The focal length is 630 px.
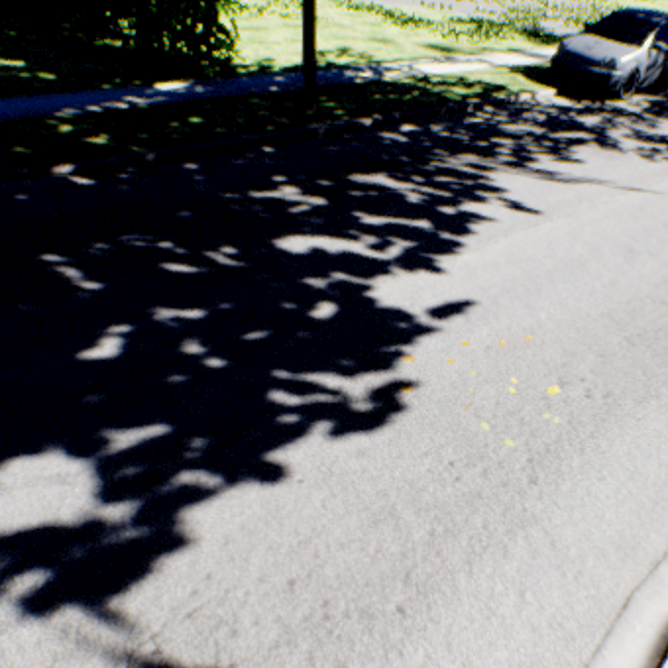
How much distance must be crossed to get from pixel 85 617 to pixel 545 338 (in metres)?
4.73

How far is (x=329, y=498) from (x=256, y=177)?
6.14 m

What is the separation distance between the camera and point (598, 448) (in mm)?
4945

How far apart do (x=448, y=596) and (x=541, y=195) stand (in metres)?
7.36

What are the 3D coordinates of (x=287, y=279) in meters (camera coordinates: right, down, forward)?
(-0.45, -0.55, 7.09)

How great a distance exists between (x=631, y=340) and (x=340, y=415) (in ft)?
10.9

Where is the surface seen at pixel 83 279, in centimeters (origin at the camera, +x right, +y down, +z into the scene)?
(-246, -49, 689)

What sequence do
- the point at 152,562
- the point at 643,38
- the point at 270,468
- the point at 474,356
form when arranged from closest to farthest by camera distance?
the point at 152,562
the point at 270,468
the point at 474,356
the point at 643,38

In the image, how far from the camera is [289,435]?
5013 millimetres

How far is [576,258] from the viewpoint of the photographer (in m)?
7.87

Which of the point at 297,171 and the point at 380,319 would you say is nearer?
the point at 380,319

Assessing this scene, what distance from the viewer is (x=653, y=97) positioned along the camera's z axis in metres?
15.6

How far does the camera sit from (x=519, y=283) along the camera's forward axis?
7.24 metres

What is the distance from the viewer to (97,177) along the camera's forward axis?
9187 millimetres

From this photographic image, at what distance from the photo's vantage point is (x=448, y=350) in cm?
606

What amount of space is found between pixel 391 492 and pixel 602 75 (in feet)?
43.8

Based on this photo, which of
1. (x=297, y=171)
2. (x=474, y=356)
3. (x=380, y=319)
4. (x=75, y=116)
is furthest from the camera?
(x=75, y=116)

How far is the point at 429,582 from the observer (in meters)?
3.86

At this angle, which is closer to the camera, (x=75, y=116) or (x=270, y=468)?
(x=270, y=468)

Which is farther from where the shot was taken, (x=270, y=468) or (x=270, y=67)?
(x=270, y=67)

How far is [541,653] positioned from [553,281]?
484cm

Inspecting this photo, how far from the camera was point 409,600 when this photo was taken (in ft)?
12.3

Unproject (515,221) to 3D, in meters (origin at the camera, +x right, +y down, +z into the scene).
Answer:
(2.57, -1.54, 8.74)
